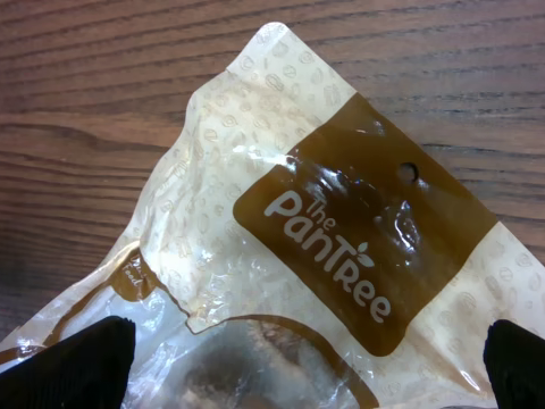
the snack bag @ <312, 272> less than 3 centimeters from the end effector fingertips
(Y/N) N
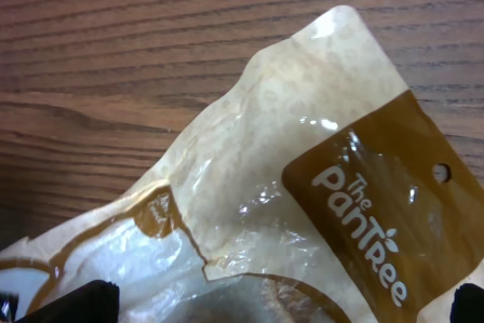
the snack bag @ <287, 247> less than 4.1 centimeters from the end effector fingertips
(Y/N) N
